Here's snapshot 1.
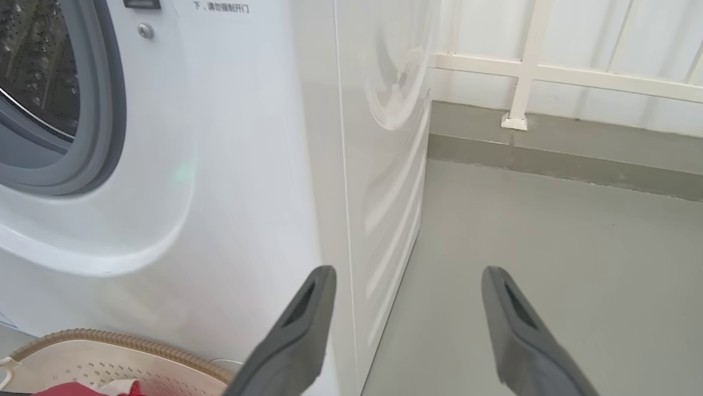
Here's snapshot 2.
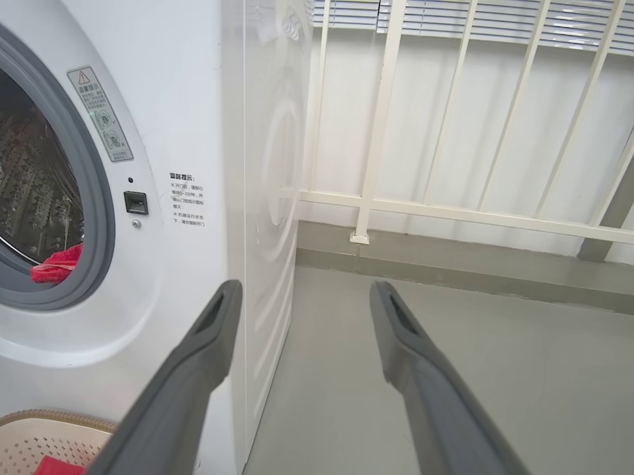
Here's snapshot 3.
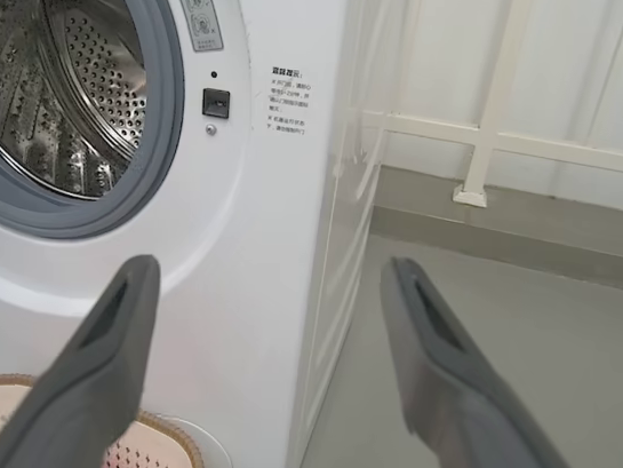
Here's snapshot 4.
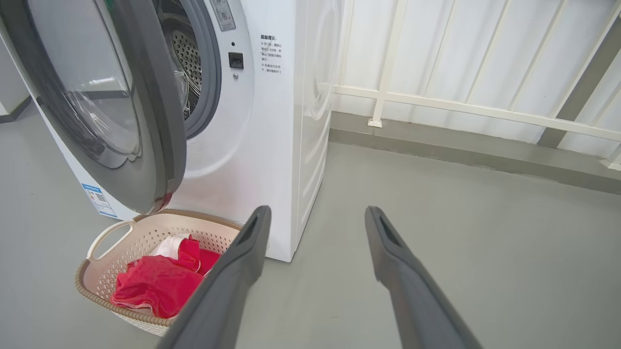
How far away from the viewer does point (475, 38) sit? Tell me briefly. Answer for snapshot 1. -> Estimated at 94.4cm.
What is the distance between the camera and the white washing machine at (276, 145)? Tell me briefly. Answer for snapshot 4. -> Maybe 39.5cm.
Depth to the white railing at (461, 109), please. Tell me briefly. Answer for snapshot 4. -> About 106.0cm.
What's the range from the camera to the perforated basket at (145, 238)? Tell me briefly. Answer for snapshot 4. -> The perforated basket at (145, 238) sits about 53.2cm away.
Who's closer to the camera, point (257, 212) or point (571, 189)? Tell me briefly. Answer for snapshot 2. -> Point (257, 212), I think.
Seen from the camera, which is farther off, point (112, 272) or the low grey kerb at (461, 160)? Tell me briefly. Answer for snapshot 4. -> It would be the low grey kerb at (461, 160).
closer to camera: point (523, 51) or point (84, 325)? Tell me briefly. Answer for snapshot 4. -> Looks like point (84, 325).
